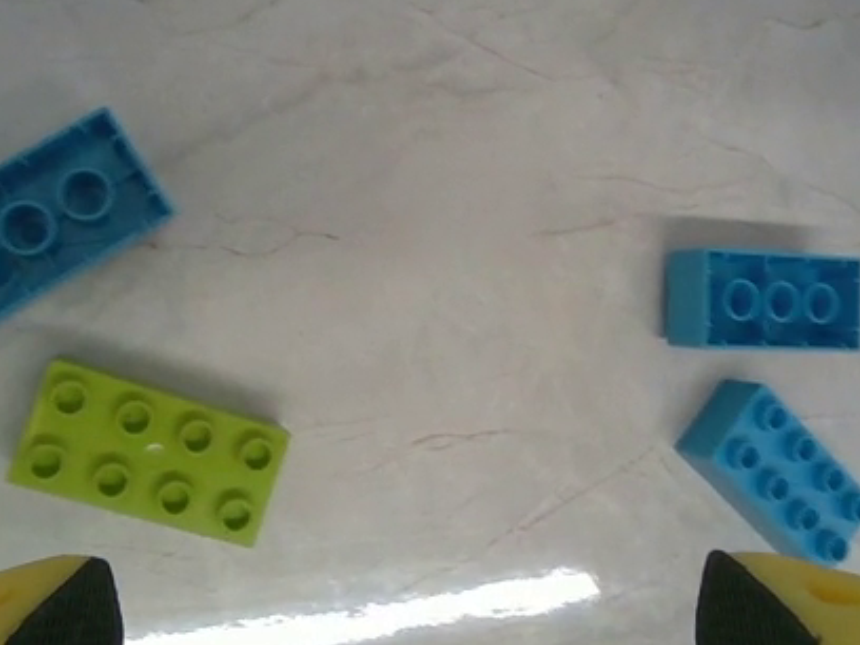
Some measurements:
Determine the physical width of the lime green lego seen at 121,445.
A. 6 cm
B. 2 cm
C. 3 cm
D. 1 cm
Answer:
C.
How much distance lies between the blue brick seen at 730,298 and the lime green lego seen at 121,445, point to point?
A. 19 cm
B. 33 cm
Answer:
A.
What is the longest measurement of the lime green lego seen at 121,445? No need to be exact.
Answer:
6 cm
